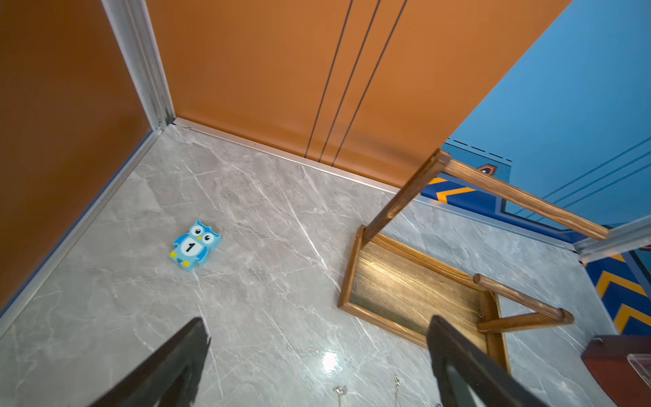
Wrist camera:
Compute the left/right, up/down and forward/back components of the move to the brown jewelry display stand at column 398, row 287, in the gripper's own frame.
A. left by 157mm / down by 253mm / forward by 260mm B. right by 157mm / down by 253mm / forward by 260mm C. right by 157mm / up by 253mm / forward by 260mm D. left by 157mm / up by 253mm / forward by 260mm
B.
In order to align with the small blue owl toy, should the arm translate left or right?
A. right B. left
B.
